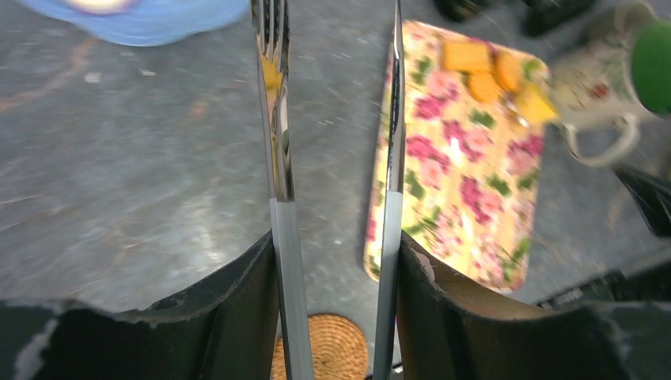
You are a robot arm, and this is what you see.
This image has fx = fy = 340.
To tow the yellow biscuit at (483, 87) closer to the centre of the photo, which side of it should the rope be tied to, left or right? left
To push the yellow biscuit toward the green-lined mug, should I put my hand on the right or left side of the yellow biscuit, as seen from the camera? left
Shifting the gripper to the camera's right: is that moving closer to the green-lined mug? yes
